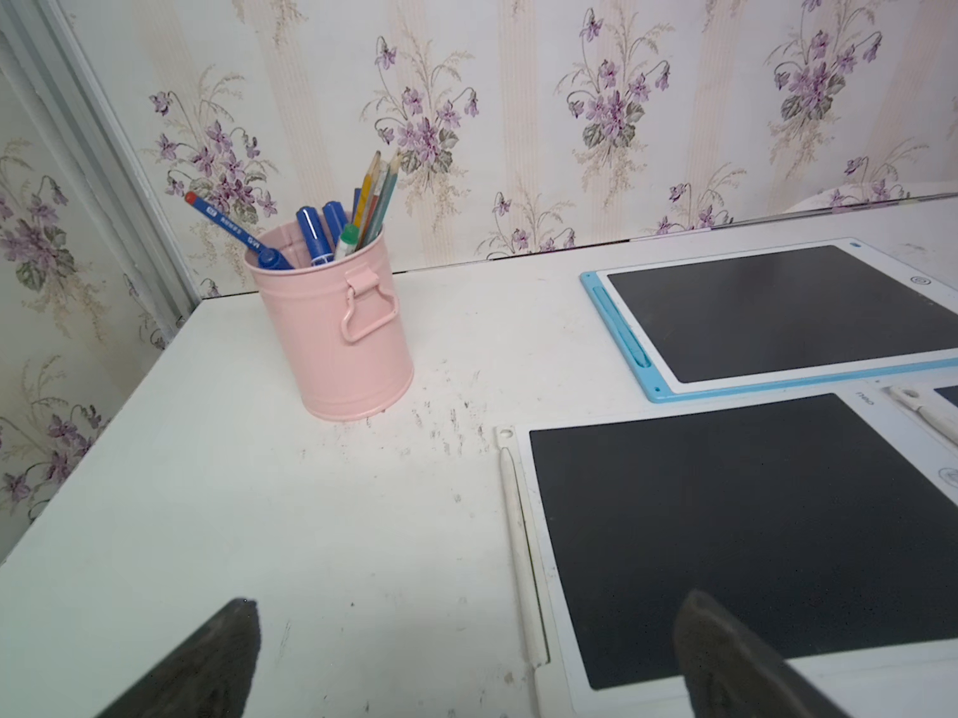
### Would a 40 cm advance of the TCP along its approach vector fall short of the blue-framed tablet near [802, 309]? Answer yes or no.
no

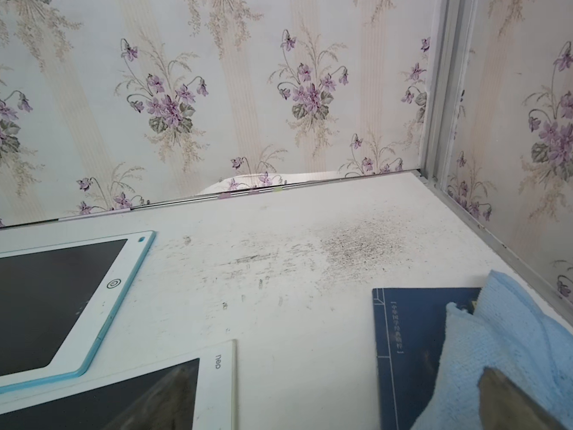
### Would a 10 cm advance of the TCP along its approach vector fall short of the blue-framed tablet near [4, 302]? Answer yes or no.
yes

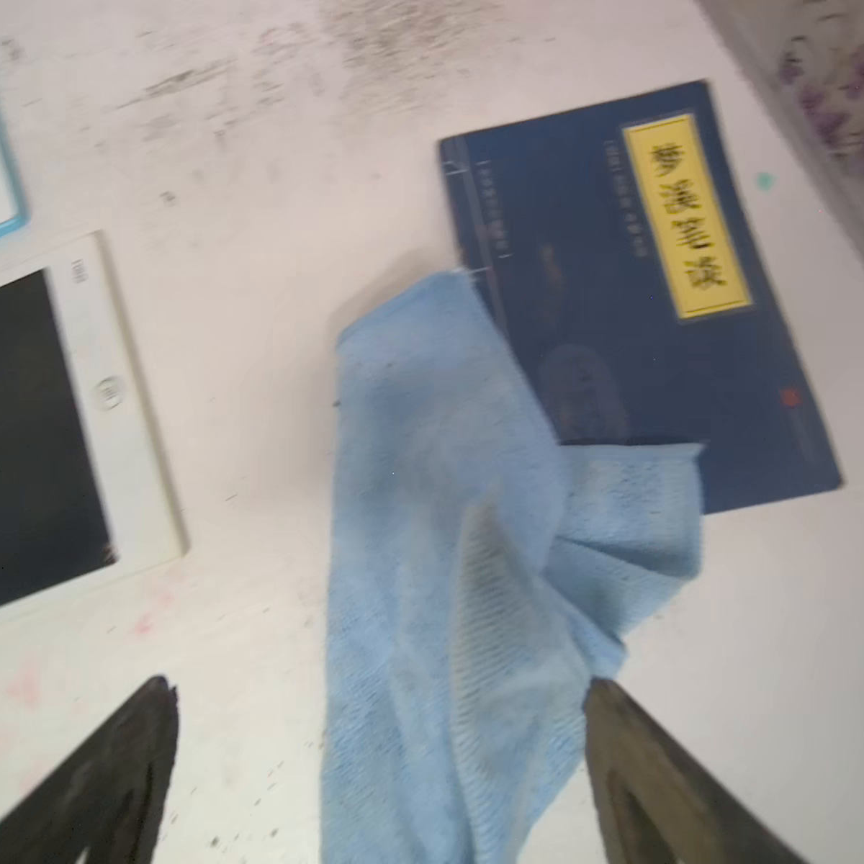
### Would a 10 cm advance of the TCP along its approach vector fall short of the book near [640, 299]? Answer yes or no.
yes

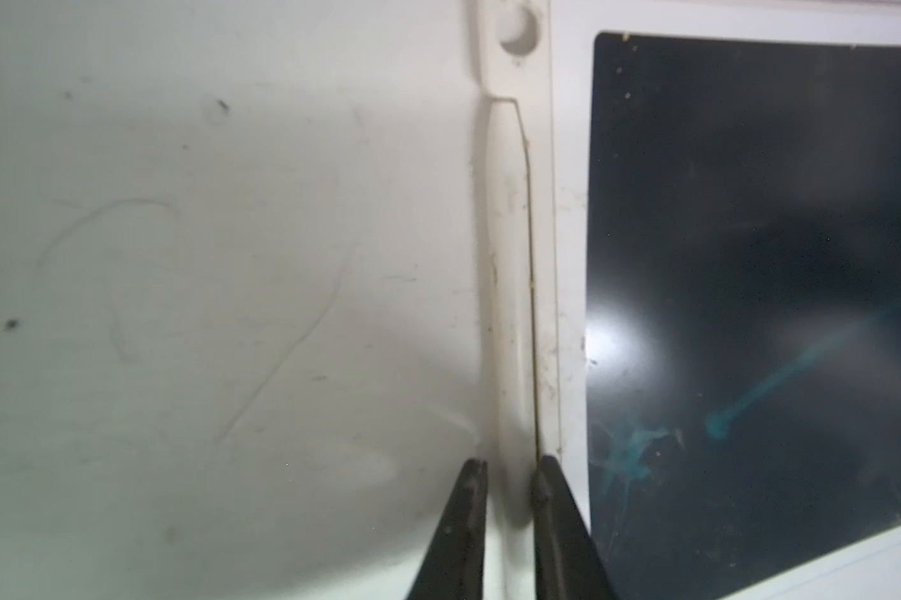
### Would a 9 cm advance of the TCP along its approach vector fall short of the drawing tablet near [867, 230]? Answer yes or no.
no

